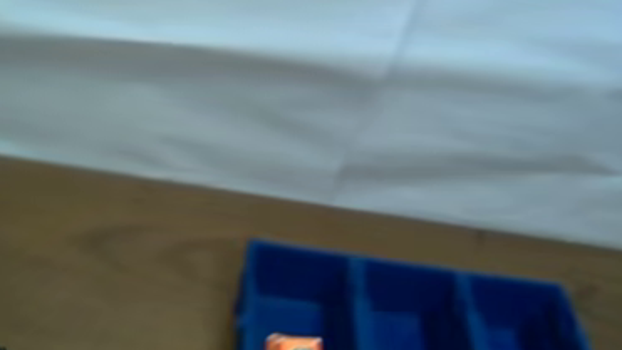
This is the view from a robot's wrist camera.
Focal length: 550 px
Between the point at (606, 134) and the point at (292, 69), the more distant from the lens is the point at (606, 134).
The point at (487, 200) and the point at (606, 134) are 130 millimetres apart.
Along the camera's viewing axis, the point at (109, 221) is 558 millimetres out.
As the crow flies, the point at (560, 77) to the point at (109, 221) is 460 millimetres.
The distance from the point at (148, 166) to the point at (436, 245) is 349 millimetres.
